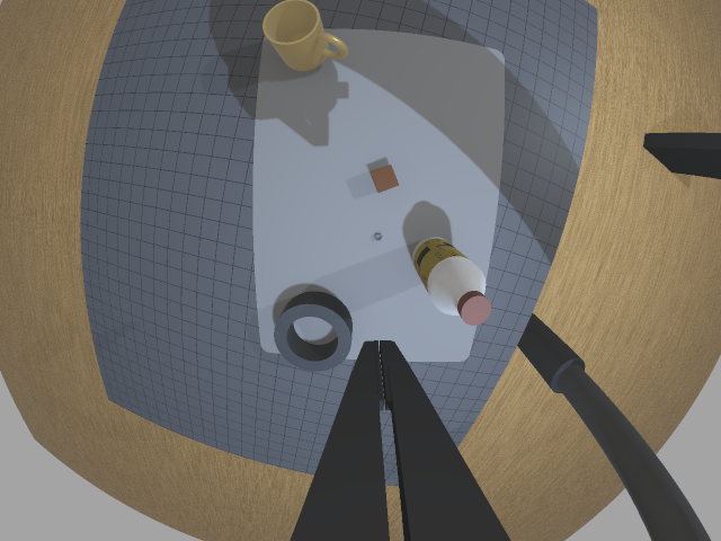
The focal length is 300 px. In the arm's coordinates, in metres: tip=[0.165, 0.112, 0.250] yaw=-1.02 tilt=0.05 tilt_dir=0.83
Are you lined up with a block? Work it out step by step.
Block: pixel (384, 178)
Spot straight below the gripper: (368, 234)
Gap right in the picture ≈ 0.020 m
Gap up in the picture ≈ 0.079 m
Picture right, in the arm's axes = (cos(yaw), sin(yaw)) = (cos(-1.02), sin(-1.02)) = (0.523, -0.852)
Picture up, in the arm's axes = (-sin(yaw), cos(yaw)) = (0.852, 0.523)
Move = gap right × picture right + gap up × picture up = 0.020 × (0.523, -0.852) + 0.079 × (0.852, 0.523) = (0.078, 0.024) m
New position = tip + move = (0.165, 0.112) + (0.078, 0.024) = (0.243, 0.136) m
Length of the move = √(0.078² + 0.024²) = 0.082 m
Lined up (within 0.02 m)? 0.082 ≥ 0.02, so no
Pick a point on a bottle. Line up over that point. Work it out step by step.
Bottle: pixel (452, 281)
Spot straight below the gripper: (368, 234)
Gap right in the picture ≈ 0.081 m
Gap up in the picture ≈ -0.018 m
Picture right, in the arm's axes = (cos(yaw), sin(yaw)) = (cos(-1.02), sin(-1.02)) = (0.523, -0.852)
Picture up, in the arm's axes = (-sin(yaw), cos(yaw)) = (0.852, 0.523)
Move = gap right × picture right + gap up × picture up = 0.081 × (0.523, -0.852) + (-0.018) × (0.852, 0.523) = (0.027, -0.078) m
New position = tip + move = (0.165, 0.112) + (0.027, -0.078) = (0.192, 0.034) m
Length of the move = √(0.027² + (-0.078)²) = 0.083 m
Already lined up (within 0.02 m)? 0.083 ≥ 0.02, so no
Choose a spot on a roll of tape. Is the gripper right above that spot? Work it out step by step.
Roll of tape: pixel (305, 349)
Spot straight below the gripper: (368, 234)
Gap right in the picture ≈ -0.097 m
Gap up in the picture ≈ -0.180 m
Picture right, in the arm's axes = (cos(yaw), sin(yaw)) = (cos(-1.02), sin(-1.02)) = (0.523, -0.852)
Picture up, in the arm's axes = (-sin(yaw), cos(yaw)) = (0.852, 0.523)
Move = gap right × picture right + gap up × picture up = -0.097 × (0.523, -0.852) + (-0.180) × (0.852, 0.523) = (-0.204, -0.011) m
New position = tip + move = (0.165, 0.112) + (-0.204, -0.011) = (-0.039, 0.101) m
Length of the move = √((-0.204)² + (-0.011)²) = 0.204 m
Lined up (within 0.02 m)? 0.204 ≥ 0.02, so no
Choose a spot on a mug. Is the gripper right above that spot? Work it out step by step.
Mug: pixel (296, 26)
Spot straight below the gripper: (368, 234)
Gap right in the picture ≈ -0.098 m
Gap up in the picture ≈ 0.302 m
Picture right, in the arm's axes = (cos(yaw), sin(yaw)) = (cos(-1.02), sin(-1.02)) = (0.523, -0.852)
Picture up, in the arm's axes = (-sin(yaw), cos(yaw)) = (0.852, 0.523)
Move = gap right × picture right + gap up × picture up = -0.098 × (0.523, -0.852) + 0.302 × (0.852, 0.523) = (0.206, 0.241) m
New position = tip + move = (0.165, 0.112) + (0.206, 0.241) = (0.371, 0.353) m
Length of the move = √(0.206² + 0.241²) = 0.317 m
Lined up (within 0.02 m)? 0.317 ≥ 0.02, so no
